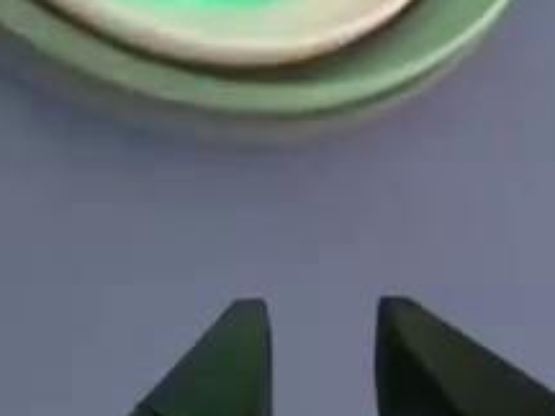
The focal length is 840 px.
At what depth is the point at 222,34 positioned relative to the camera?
9.21 inches

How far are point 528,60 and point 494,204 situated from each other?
0.058 m

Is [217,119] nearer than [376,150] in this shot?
Yes

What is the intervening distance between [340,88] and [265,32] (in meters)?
0.028

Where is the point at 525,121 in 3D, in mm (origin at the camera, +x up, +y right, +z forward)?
(33, 94, 324)

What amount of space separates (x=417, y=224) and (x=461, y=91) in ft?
0.174

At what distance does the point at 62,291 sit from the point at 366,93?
10.8 cm

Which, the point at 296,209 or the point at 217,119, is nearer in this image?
the point at 217,119

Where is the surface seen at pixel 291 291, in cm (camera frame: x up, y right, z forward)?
(-2.8, 0.4, 27.7)

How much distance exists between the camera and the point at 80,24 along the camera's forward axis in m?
0.224

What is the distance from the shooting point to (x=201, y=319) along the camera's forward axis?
10.34 inches

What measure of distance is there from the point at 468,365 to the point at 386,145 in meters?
0.215

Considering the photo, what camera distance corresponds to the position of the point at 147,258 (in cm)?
25.5

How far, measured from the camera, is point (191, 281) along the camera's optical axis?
261mm

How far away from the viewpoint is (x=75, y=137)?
24.6 centimetres

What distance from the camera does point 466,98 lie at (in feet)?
1.022

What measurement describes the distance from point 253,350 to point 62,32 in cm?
16.1

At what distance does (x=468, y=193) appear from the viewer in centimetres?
31.0

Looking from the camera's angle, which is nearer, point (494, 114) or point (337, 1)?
point (337, 1)

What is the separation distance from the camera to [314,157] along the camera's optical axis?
0.282 meters

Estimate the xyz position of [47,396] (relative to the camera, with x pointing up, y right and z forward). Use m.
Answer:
(-0.056, -0.068, 0.241)
